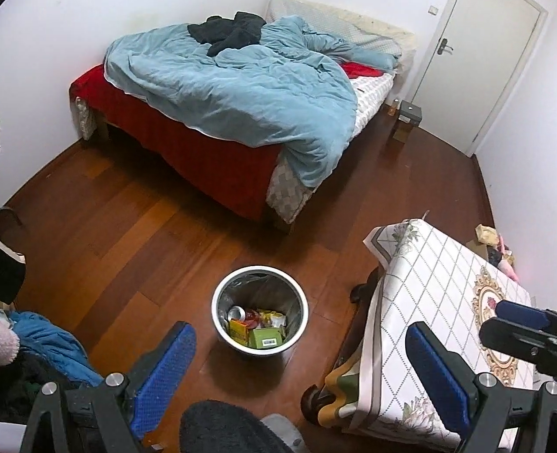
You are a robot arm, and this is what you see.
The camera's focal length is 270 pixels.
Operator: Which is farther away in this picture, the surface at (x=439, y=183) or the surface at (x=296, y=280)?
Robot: the surface at (x=439, y=183)
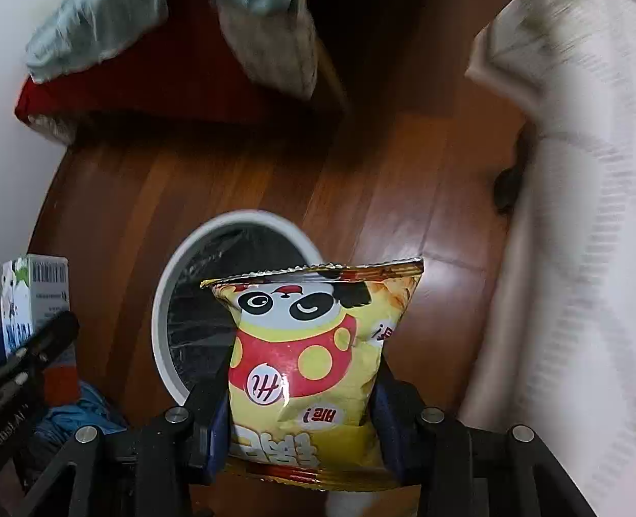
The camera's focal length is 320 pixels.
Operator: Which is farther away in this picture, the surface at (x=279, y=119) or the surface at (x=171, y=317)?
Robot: the surface at (x=279, y=119)
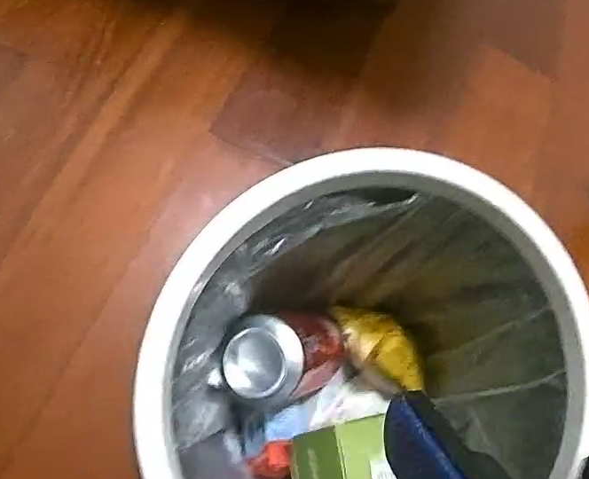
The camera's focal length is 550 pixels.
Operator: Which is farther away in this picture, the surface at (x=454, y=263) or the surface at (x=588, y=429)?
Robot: the surface at (x=454, y=263)
